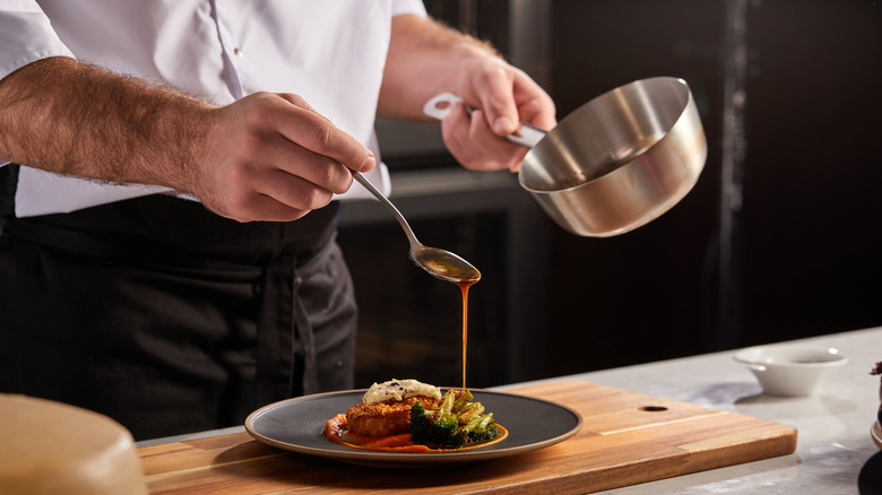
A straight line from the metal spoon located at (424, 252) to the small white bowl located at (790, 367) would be 0.4 meters long.
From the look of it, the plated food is 1.2 meters from the camera.
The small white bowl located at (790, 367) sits 1.4 meters from the camera.
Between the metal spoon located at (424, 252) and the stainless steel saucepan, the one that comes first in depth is the metal spoon.
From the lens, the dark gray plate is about 1.3 meters away.
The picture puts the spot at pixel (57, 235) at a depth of 1.4 meters.
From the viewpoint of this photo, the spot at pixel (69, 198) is 1.4 meters away.
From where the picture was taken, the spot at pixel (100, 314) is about 1.4 meters away.
